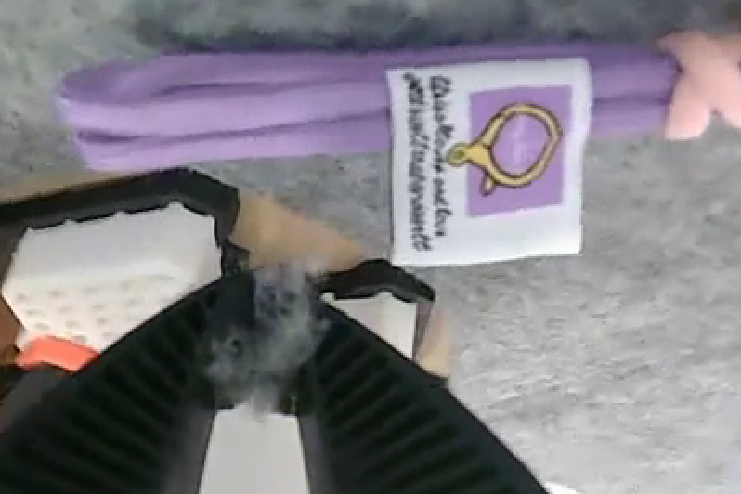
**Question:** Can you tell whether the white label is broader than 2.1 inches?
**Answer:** No.

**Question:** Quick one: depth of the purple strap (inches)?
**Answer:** 5.2

